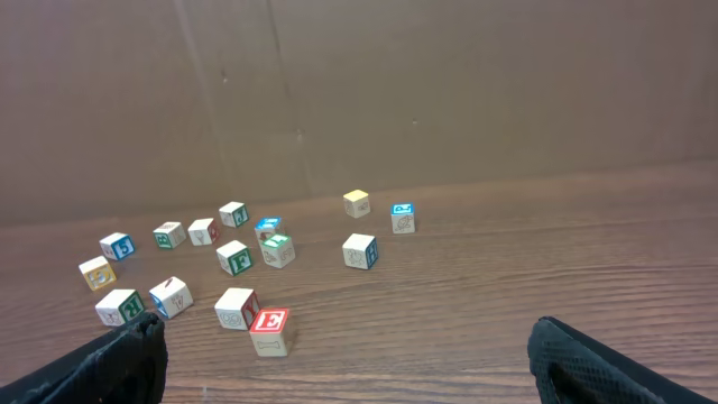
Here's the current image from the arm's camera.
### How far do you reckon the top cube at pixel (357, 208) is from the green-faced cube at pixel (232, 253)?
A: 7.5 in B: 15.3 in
A

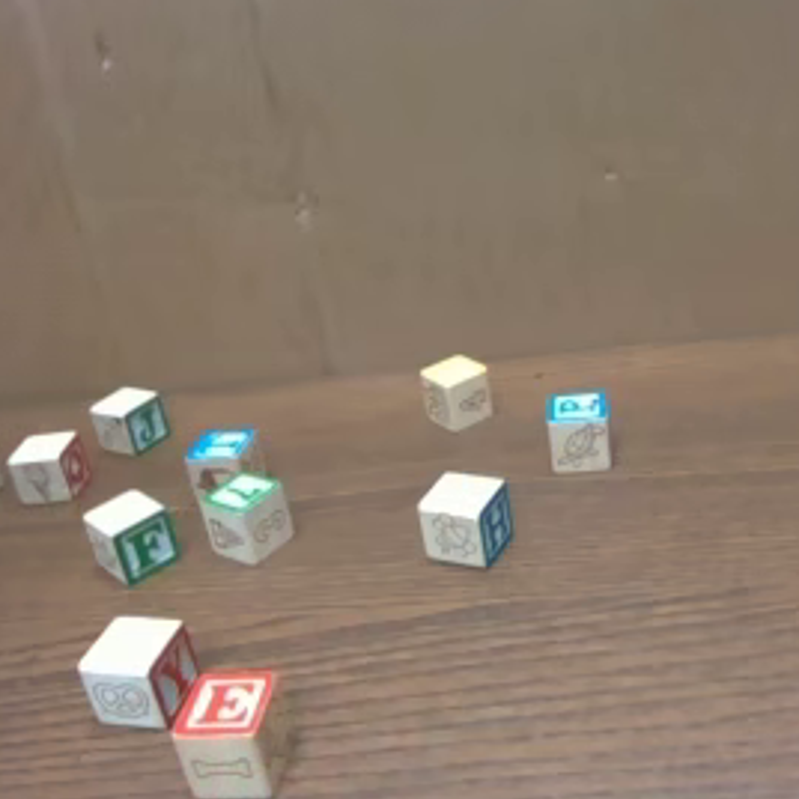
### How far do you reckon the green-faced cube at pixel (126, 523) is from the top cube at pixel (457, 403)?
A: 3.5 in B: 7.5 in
B

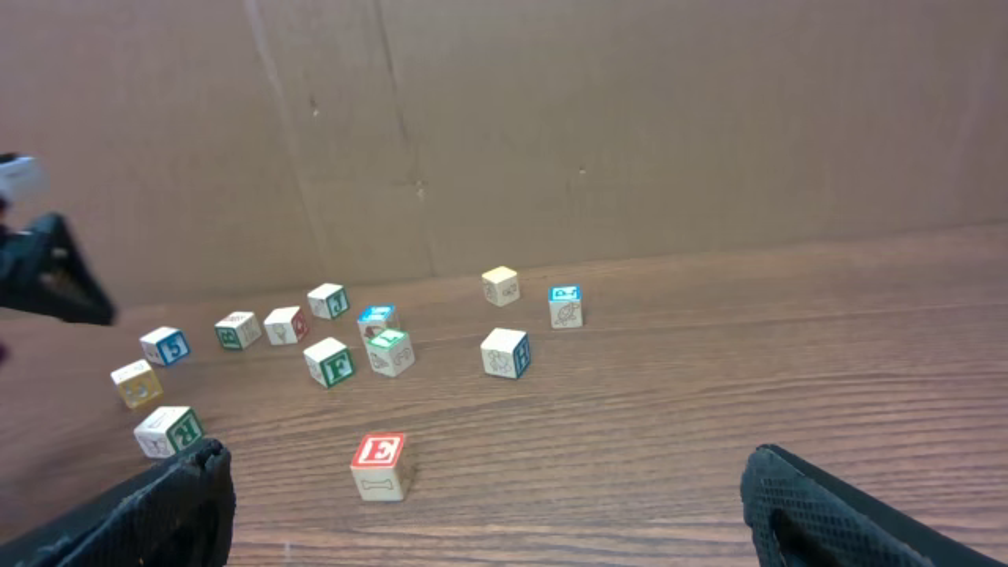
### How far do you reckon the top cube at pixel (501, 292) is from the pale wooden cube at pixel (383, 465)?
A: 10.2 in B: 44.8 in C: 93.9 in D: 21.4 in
A

